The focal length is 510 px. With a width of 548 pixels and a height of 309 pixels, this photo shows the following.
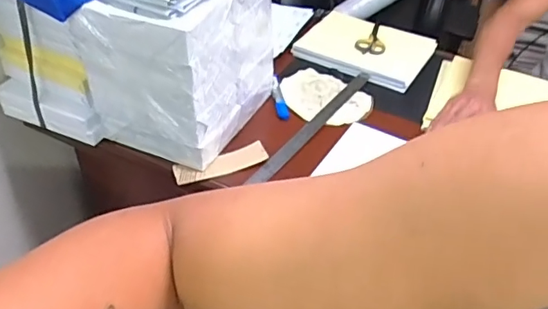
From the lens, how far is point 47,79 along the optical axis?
939 millimetres

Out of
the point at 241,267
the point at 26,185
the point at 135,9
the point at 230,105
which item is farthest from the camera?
the point at 26,185

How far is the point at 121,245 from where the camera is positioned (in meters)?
0.253

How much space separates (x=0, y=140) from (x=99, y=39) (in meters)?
0.443

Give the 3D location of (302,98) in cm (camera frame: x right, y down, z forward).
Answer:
(5.8, -11.4, 103.8)

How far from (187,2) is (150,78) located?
13.7cm

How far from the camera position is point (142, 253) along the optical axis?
0.255 m

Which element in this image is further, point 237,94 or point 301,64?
point 301,64

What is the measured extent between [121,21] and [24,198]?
591 millimetres

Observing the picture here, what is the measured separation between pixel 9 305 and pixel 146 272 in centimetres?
6.2

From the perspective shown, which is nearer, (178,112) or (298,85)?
(178,112)

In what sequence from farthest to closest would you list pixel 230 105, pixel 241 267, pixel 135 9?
pixel 230 105
pixel 135 9
pixel 241 267

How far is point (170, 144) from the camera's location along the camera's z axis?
87.3 centimetres

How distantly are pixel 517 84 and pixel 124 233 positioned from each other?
1053 mm

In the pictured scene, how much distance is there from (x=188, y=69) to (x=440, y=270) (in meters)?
0.635

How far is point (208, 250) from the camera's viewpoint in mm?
236

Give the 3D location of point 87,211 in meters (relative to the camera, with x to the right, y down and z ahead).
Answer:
(-0.452, 0.138, 1.233)

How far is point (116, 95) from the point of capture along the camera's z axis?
85.1 centimetres

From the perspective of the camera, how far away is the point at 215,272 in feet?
0.753

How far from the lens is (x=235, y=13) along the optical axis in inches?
32.58

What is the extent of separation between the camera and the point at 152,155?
918mm

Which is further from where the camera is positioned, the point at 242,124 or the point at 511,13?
the point at 511,13

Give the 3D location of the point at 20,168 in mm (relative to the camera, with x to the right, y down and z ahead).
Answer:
(-556, 32, 1114)
